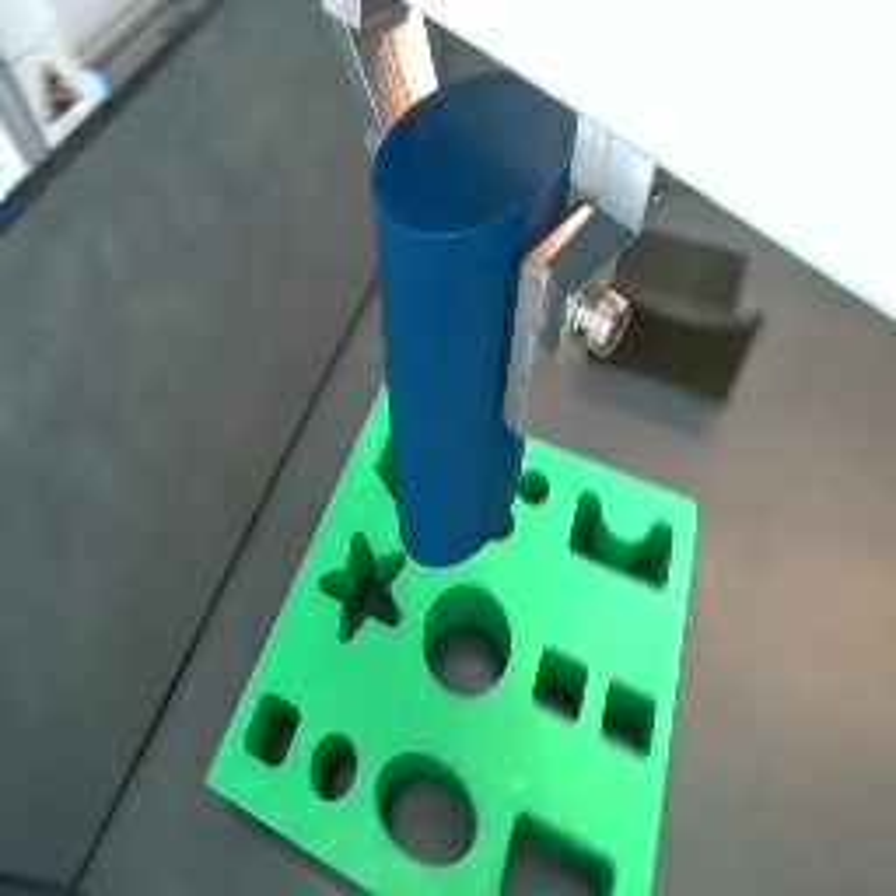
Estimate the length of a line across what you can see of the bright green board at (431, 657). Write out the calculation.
Real size ~ 22.5 cm
Edges: (290, 603), (665, 747)
Size in pixels = sqrt((665 - 290)**2 + (747 - 603)**2) = 402 px
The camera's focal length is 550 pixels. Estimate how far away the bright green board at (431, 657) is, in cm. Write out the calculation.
Depth = focal length * real size / size in pixels = 550 * 22.5 / 402 = 30.8 cm
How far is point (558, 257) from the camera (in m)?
0.118
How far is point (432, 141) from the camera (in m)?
0.121
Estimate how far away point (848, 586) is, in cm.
38.2
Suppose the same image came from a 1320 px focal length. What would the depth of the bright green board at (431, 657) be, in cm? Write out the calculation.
Depth = focal length * real size / size in pixels = 1320 * 22.5 / 402 = 73.9 cm
